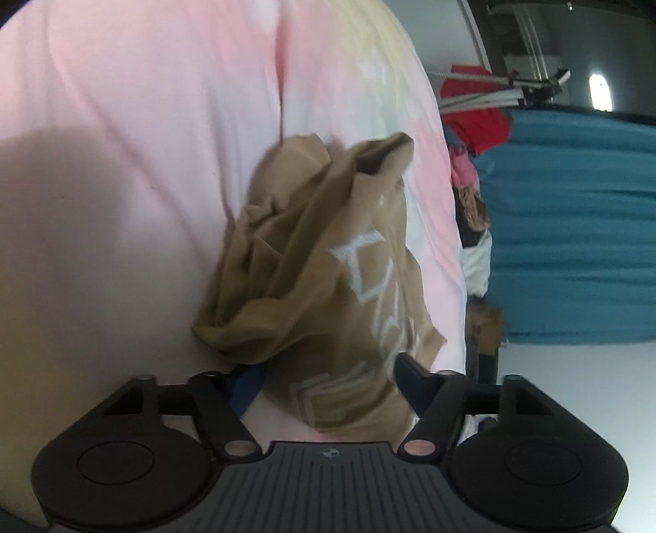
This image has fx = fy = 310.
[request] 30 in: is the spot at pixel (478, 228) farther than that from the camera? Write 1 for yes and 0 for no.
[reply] 1
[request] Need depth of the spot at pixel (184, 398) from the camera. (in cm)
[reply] Depth: 8.2 cm.
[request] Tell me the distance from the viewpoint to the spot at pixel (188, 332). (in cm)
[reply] It's 11.7 cm away.
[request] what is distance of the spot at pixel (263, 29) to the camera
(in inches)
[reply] 5.6 in from the camera.
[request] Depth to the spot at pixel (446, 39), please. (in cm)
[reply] 105.2 cm, roughly.
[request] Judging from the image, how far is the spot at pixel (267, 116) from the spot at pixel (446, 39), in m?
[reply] They're about 1.557 m apart.
